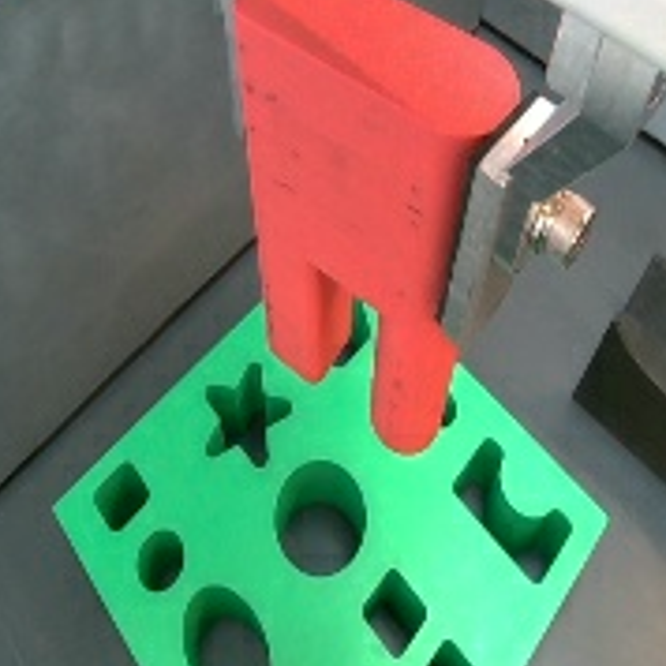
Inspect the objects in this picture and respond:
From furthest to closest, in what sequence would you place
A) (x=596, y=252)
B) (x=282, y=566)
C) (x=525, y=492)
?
(x=596, y=252) → (x=525, y=492) → (x=282, y=566)

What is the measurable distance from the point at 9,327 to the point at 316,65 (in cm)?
34.6

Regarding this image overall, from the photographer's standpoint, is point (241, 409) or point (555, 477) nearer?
point (555, 477)

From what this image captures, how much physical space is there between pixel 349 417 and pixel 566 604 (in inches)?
6.43

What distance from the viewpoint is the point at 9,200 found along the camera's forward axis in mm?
386

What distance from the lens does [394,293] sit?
0.484 ft

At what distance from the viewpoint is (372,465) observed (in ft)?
1.173

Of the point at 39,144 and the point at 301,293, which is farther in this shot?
the point at 39,144

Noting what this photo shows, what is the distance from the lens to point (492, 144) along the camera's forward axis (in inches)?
4.54

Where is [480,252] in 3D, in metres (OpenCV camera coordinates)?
(0.030, -0.012, 0.120)

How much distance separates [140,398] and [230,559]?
143 mm

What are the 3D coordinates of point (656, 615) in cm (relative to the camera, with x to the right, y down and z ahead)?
(20.3, 13.3, 37.2)

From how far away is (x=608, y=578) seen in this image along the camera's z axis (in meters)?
0.381

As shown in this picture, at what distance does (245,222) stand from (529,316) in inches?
9.44

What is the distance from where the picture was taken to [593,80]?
0.308 ft

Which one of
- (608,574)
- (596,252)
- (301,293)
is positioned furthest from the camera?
(596,252)

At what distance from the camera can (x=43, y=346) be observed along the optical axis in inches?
15.90

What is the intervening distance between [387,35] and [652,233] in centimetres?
46.6

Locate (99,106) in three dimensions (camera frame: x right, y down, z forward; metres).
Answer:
(-0.168, -0.122, 0.414)

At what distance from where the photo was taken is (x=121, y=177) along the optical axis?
42.7cm

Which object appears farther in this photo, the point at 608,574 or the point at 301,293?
the point at 608,574

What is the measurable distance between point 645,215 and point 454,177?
47.4 centimetres

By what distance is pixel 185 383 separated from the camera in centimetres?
38.0
